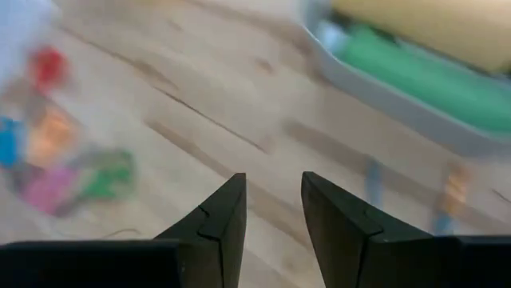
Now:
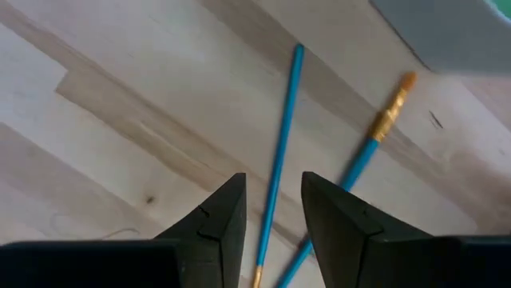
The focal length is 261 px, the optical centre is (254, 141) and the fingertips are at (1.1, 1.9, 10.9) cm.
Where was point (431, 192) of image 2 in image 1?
out of view
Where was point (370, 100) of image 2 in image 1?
[430, 186]
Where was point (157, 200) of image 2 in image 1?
[296, 268]
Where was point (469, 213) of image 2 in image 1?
out of view
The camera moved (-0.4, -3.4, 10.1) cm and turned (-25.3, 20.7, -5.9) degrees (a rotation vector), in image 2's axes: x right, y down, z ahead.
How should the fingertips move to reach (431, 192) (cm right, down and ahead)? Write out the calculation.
In image 1: out of view, so can't triangulate
Depth by eye ≈ 16.3 cm
Right of the camera = (x − centre x) × depth ÷ focal length = (431 − 254) × 16.3 ÷ 261 = 11.1 cm
Down from the camera = (y − centre y) × depth ÷ focal length = (192 − 141) × 16.3 ÷ 261 = 3.2 cm
From the fingertips = (right, down, depth) − fingertips = (11.1, 3.2, 16.3) − (1.1, 1.9, 10.9) = (10.0, 1.3, 5.4) cm
Would the fingertips close on that exact spot? no
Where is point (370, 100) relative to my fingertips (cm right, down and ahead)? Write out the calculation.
In image 1: (430, 186)
Lens distortion: small
Without the rotation = (430, 186) rotated by (25.3, -20.7, 5.9) degrees = (317, 81)
Disparity in x = 317 − 370 = -53 px
Pixels from centre = 317 − 254 = 63 px
Depth = (focal length × move right − pixels from centre × move ahead) ÷ disparity = (261 × (-0.4) − 63 × 10.1) ÷ (-53) = (-104.4 − 636.3) ÷ (-53) = -740.7 ÷ (-53) = 14.0 cm
Right of the camera = (x − centre x) × depth ÷ focal length = (370 − 254) × 14.0 ÷ 261 = 6.2 cm
Down from the camera = (y − centre y) × depth ÷ focal length = (100 − 141) × 14.0 ÷ 261 = -2.2 cm
From the fingertips = (right, down, depth) − fingertips = (6.2, -2.2, 14.0) − (1.1, 1.9, 10.9) = (5.1, -4.1, 3.1) cm
Would the fingertips close on that exact spot? no
